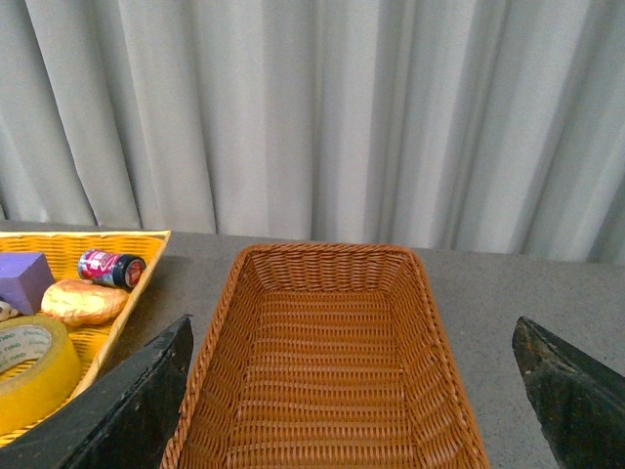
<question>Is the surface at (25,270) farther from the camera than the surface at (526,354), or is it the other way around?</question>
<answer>The surface at (25,270).</answer>
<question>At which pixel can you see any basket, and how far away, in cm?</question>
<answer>(322,256), 53.7 centimetres</answer>
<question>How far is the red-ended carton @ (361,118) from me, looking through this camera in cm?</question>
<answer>No red-ended carton in this image.</answer>
